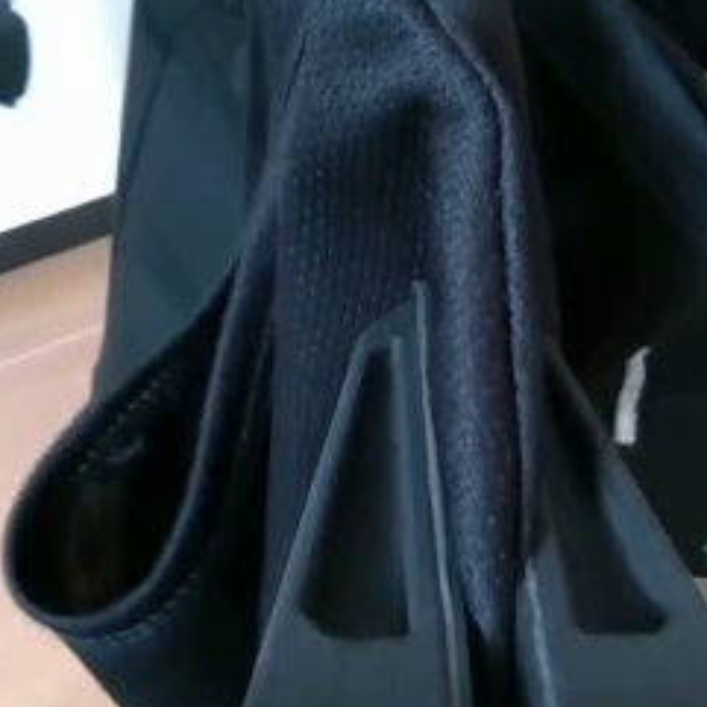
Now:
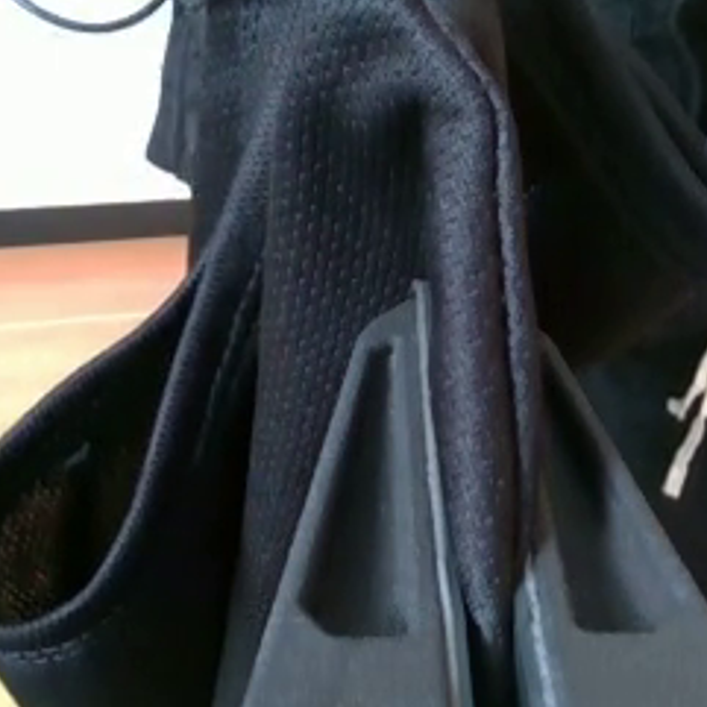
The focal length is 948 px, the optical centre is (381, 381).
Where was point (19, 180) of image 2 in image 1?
out of view
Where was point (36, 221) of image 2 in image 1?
out of view
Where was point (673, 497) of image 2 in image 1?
[626, 444]
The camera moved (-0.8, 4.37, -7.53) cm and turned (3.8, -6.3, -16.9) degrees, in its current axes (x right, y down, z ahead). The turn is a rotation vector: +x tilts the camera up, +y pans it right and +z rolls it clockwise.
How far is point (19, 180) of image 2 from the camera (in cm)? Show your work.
Match in image 1: out of view, so can't triangulate
Depth by eye ≈ 176.2 cm
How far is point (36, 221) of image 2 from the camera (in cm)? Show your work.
Match in image 1: out of view, so can't triangulate
Depth by eye ≈ 179.9 cm
